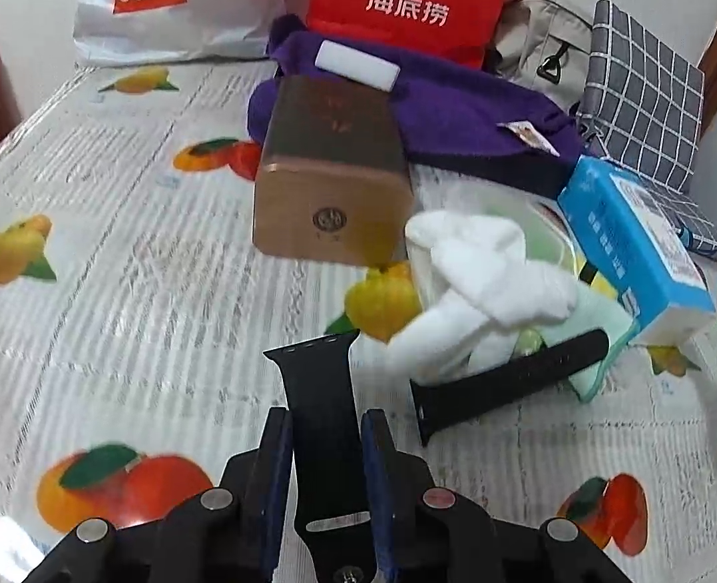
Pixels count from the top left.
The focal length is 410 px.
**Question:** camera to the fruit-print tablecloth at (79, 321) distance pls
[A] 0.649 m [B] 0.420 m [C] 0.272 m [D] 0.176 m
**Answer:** [D]

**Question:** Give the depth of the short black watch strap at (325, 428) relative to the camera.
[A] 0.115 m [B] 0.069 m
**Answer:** [A]

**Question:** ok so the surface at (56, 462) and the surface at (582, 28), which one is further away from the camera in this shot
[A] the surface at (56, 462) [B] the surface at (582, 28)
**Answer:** [B]

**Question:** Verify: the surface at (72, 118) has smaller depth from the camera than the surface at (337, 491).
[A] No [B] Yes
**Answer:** [A]

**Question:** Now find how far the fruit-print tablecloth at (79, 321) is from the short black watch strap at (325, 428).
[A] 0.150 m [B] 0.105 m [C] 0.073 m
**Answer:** [A]

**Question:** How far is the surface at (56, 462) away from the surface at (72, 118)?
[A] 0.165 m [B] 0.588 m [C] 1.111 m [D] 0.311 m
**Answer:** [D]

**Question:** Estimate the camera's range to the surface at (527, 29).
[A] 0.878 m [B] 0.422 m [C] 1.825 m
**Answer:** [B]

